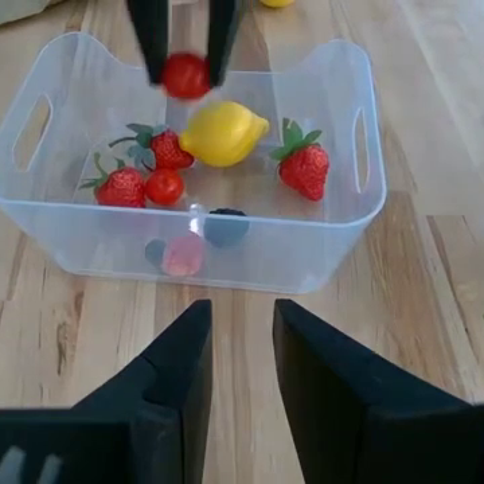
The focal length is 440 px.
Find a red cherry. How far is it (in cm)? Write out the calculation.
Position in the image: (186, 67)
Opposite edges: (162, 75), (209, 75)
Apparent size = 209 - 162 = 47 px
Real size ≈ 2.1 cm
Distance from the camera = focal length · real size / apparent size = 440 · 2.1 / 47 = 19.7 cm
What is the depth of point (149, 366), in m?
0.071
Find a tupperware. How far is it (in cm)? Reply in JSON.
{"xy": [98, 96], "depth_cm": 34.0}
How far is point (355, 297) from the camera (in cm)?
26.0
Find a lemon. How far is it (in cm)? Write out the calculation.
Position in the image: (223, 132)
Opposite edges: (193, 115), (251, 151)
Apparent size = √((251 - 193)² + (151 - 115)²) = 68 px
Real size ≈ 4.3 cm
Distance from the camera = focal length · real size / apparent size = 440 · 4.3 / 68 = 27.8 cm
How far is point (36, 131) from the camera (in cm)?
34.5
